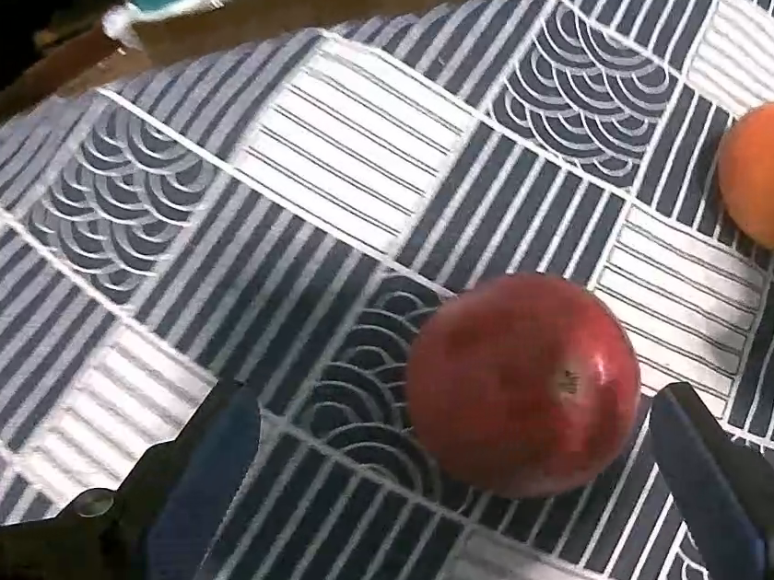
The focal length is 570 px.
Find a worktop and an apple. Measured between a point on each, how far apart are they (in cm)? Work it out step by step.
Worktop: at (309, 128), depth ≈ 22.0 cm
Apple: at (522, 383), depth ≈ 14.2 cm
Difference across the image ≈ 11.1 cm
Depth difference = 22.0 - 14.2 = 7.8 cm
Straight-line distance = √(difference across the image² + depth difference²) = √(11.1² + 7.8²) = 13.6 cm
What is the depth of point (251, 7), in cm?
36.4
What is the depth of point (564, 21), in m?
0.247
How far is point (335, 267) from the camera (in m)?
0.211
